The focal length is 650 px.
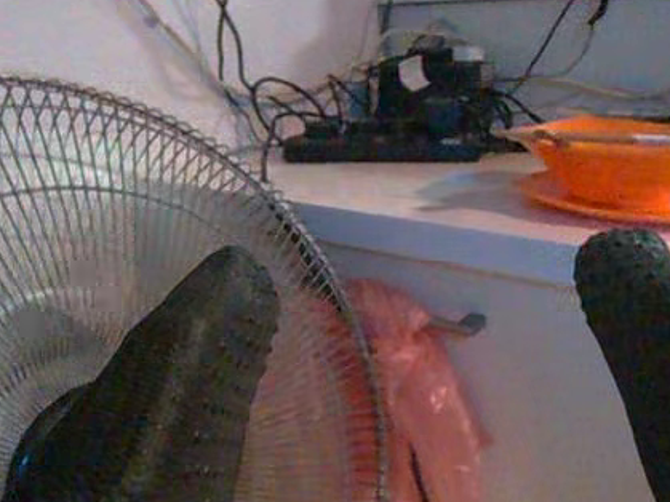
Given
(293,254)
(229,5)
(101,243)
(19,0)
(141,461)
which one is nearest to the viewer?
(141,461)

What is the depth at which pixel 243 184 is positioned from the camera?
1.401 feet

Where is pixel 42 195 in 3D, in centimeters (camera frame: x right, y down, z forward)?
(-14.5, -2.7, 33.1)

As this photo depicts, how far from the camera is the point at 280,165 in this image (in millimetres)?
790

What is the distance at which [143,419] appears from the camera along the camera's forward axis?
0.218ft

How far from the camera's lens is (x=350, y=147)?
0.788 metres

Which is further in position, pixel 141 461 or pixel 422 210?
pixel 422 210

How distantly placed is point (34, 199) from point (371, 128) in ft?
1.728

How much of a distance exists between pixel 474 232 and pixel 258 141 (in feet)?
1.549

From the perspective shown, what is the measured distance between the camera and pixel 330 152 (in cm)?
79.2

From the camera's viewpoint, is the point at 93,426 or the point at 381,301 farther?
the point at 381,301

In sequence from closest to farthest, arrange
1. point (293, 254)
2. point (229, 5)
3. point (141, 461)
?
point (141, 461) → point (293, 254) → point (229, 5)

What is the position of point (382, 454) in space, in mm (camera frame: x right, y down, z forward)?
(38, 161, 510)

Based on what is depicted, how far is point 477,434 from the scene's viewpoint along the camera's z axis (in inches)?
22.37

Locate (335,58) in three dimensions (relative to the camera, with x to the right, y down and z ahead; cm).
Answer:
(0.1, -30.3, 101.1)

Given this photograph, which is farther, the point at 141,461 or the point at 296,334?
the point at 296,334

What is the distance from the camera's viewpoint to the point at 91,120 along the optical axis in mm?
343

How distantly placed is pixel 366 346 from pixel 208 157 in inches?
8.17

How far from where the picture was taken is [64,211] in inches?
13.39

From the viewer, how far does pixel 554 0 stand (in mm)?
883

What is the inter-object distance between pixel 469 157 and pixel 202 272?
2.341 feet
